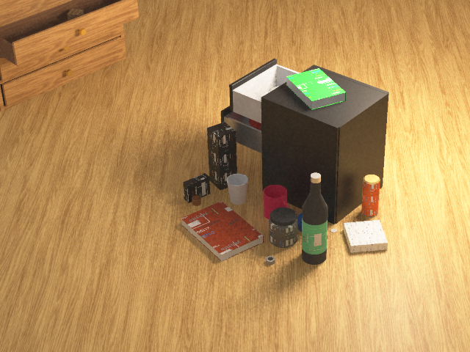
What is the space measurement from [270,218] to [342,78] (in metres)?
0.528

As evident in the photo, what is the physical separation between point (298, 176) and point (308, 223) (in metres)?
0.288

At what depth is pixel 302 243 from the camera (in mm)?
3061

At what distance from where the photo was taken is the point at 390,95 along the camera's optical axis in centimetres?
390.0

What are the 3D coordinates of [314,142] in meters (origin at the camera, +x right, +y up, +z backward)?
(0.245, 0.103, -3.131)

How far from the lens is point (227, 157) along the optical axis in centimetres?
335.6

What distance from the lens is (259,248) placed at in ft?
10.341

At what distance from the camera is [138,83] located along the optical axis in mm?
4034

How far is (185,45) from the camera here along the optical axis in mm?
4289

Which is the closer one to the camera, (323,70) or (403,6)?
(323,70)

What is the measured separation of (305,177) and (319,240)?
0.907ft

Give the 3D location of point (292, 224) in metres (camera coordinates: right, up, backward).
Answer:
(0.176, -0.147, -3.110)

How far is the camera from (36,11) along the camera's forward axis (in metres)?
3.805

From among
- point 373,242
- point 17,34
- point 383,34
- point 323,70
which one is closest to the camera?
point 373,242

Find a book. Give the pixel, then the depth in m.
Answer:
[222, 230], 3.188 m

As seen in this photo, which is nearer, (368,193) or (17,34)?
(368,193)

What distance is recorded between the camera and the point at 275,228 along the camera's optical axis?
10.198ft

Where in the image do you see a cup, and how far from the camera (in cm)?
(237,188), 329.3 cm

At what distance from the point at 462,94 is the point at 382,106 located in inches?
31.78
